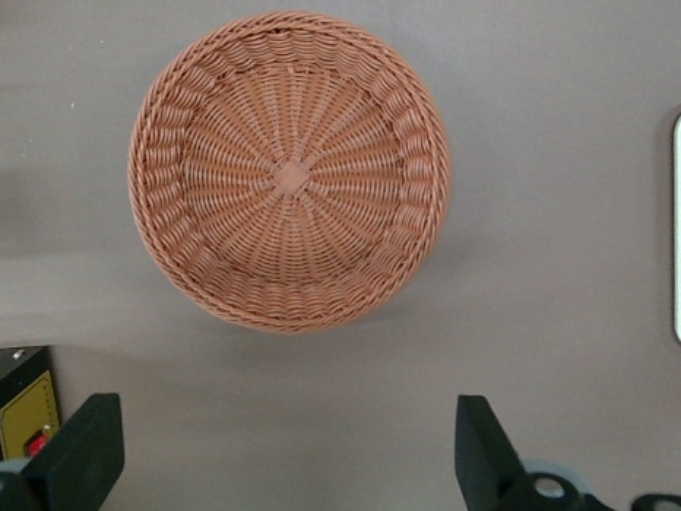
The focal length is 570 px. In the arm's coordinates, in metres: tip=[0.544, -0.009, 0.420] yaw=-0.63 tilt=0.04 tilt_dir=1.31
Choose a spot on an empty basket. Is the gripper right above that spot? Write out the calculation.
Empty basket: pixel (288, 171)
Going straight down, the gripper lands at: (327, 223)
Error right in the picture ≈ -0.038 m
Error up in the picture ≈ 0.053 m
Picture right, in the arm's axes = (cos(yaw), sin(yaw)) = (cos(-0.63), sin(-0.63)) = (0.808, -0.589)
Picture up, in the arm's axes = (-sin(yaw), cos(yaw)) = (0.589, 0.808)
Move = error right × picture right + error up × picture up = -0.038 × (0.808, -0.589) + 0.053 × (0.589, 0.808) = (0.001, 0.065) m
Target = tip + move = (0.544, -0.009) + (0.001, 0.065) = (0.545, 0.056) m
Length of the move = √(0.001² + 0.065²) = 0.065 m
Lined up (within 0.02 m)? 0.065 ≥ 0.02, so no
